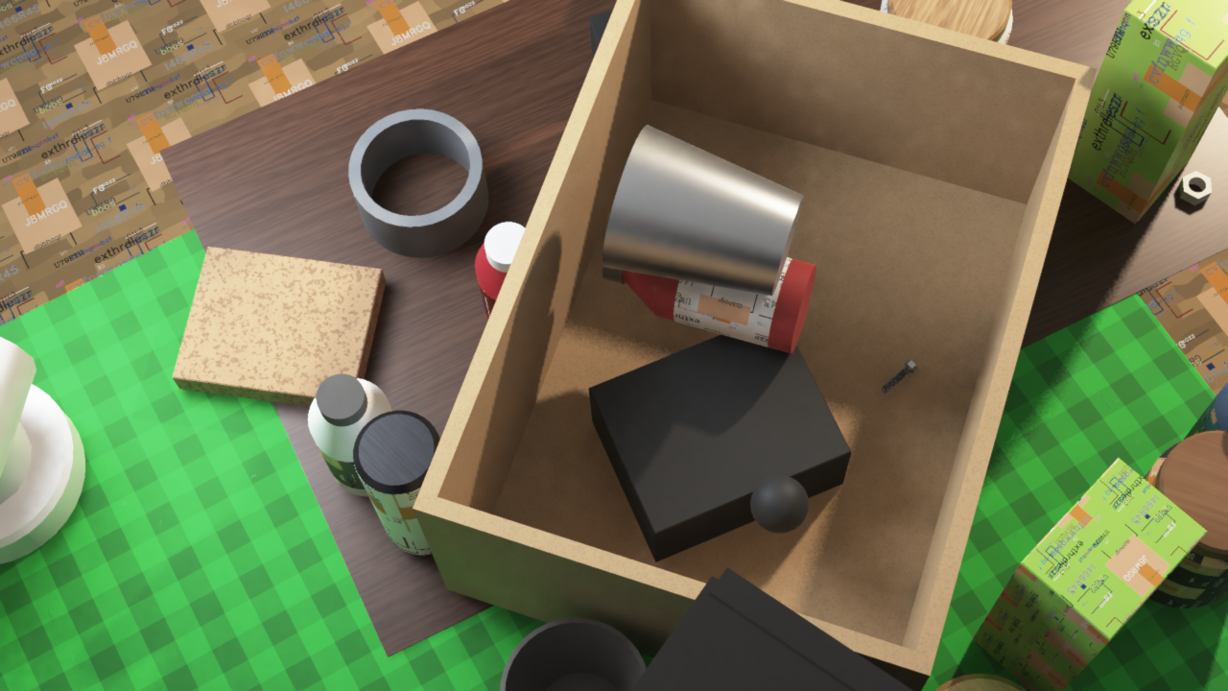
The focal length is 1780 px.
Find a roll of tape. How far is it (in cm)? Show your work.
Location: (401, 144)
Opposite edges: (396, 112), (443, 253)
Size in pixels = √((443 − 396)² + (253 − 112)²) = 149 px
Actual size ≈ 10.4 cm
Distance = focal length × actual size / size in pixels = 1780 × 10.4 / 149 = 124.2 cm
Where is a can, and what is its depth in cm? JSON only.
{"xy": [396, 472], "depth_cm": 105.3}
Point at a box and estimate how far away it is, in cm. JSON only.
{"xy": [1151, 101], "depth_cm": 113.2}
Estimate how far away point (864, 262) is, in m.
1.243
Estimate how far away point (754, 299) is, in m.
1.106
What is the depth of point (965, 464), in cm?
103.1
